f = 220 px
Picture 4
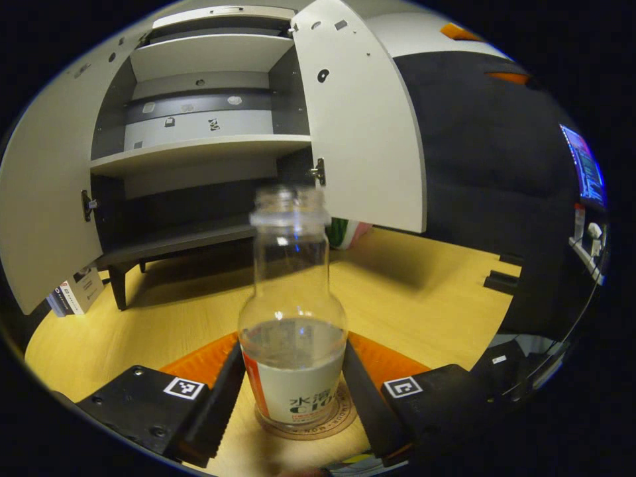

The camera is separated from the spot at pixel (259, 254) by 0.100 m.
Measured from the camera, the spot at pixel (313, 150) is 0.421 m away.
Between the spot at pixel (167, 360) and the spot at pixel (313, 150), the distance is 0.507 m.
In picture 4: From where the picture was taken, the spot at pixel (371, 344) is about 0.119 m away.
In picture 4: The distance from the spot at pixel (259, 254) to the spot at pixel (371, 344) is 0.098 m.
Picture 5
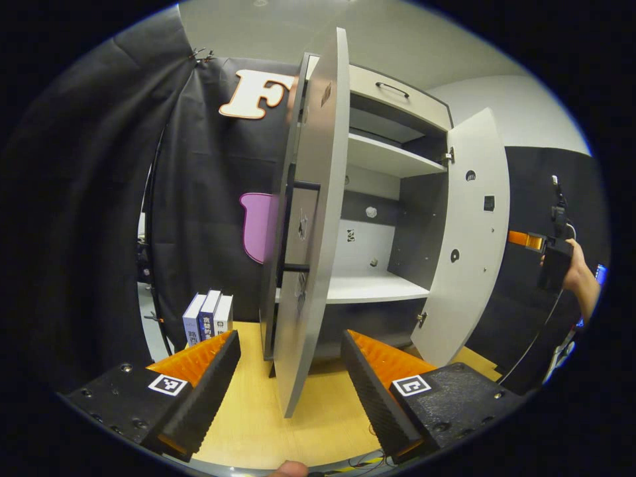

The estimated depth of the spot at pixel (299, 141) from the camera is 0.382 m.
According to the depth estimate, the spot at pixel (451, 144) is 0.516 m from the camera.
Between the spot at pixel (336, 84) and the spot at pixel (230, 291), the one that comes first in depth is the spot at pixel (336, 84).
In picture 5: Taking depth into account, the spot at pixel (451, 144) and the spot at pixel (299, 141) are 0.504 m apart.
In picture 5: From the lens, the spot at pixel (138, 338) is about 0.482 m away.
